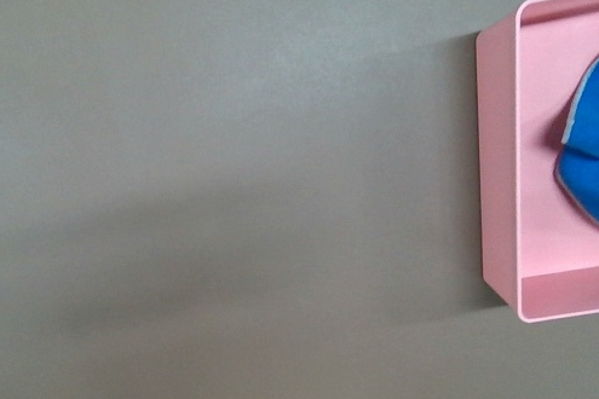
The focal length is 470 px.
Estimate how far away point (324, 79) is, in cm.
53.4
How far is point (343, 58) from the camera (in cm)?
52.7
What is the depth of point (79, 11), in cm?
52.0
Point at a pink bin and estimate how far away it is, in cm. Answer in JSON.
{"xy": [497, 175], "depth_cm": 51.4}
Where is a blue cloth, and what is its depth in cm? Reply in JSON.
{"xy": [588, 151], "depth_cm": 50.2}
